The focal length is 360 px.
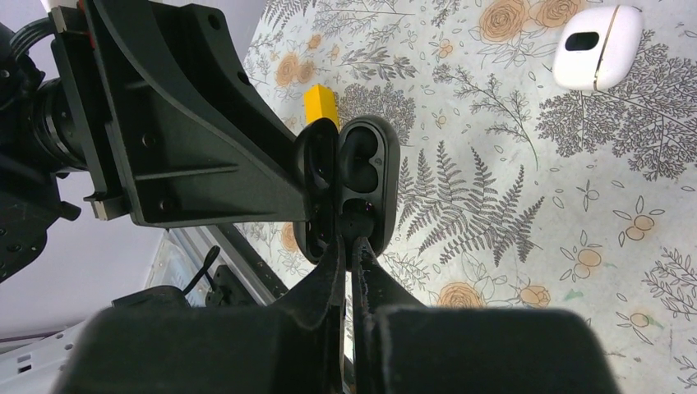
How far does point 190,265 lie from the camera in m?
0.57

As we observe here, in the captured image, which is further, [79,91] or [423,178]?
[423,178]

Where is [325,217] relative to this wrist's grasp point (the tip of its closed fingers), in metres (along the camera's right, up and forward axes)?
(-0.011, 0.011, 0.005)

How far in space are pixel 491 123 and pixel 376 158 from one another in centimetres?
17.9

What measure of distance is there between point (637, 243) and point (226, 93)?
25.4 centimetres

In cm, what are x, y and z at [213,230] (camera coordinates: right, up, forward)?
(-21.2, -4.5, 54.2)

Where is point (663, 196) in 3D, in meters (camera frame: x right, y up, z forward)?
(0.187, 0.003, 0.211)

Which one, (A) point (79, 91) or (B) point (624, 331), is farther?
(B) point (624, 331)

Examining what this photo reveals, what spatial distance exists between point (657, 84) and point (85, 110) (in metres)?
0.32

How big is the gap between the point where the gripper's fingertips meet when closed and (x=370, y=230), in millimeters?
11

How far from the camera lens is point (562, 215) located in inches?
9.61

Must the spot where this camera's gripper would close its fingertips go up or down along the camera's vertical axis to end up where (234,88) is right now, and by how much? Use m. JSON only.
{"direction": "up", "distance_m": 0.073}

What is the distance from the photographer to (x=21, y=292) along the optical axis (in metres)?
0.55

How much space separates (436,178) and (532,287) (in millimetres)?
114

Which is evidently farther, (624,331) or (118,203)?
(624,331)

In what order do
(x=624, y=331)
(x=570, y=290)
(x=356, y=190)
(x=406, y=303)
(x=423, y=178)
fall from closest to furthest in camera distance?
(x=406, y=303), (x=356, y=190), (x=624, y=331), (x=570, y=290), (x=423, y=178)

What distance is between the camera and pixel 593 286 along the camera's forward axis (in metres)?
0.23

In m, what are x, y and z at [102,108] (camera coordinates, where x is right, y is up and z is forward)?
(-0.112, 0.041, 0.158)

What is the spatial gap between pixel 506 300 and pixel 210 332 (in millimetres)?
269

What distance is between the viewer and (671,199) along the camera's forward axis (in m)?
0.21

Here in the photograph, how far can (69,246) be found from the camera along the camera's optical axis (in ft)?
1.85

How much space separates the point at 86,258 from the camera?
59.0 cm

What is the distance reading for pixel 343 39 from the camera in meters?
0.41

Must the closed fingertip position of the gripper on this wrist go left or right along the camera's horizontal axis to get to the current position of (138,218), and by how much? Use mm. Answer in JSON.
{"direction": "left", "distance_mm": 96}

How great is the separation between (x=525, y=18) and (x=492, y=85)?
56 millimetres

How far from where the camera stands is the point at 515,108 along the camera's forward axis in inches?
10.79

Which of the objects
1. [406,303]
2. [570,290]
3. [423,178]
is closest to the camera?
[406,303]
